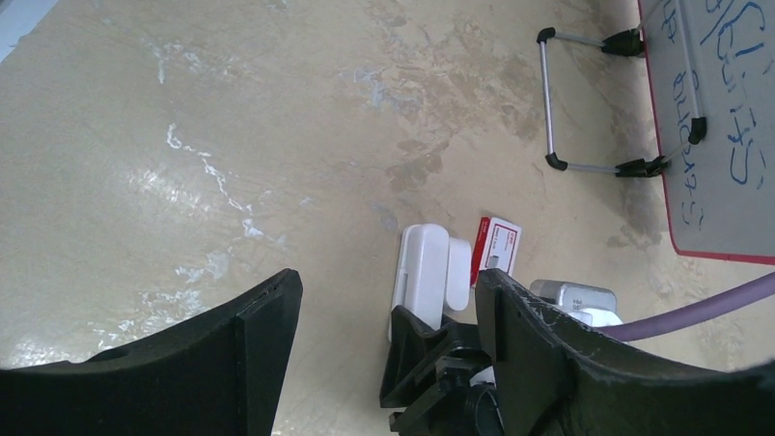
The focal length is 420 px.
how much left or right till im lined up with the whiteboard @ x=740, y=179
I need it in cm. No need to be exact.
right by 25 centimetres
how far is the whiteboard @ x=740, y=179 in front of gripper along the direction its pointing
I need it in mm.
144 millimetres
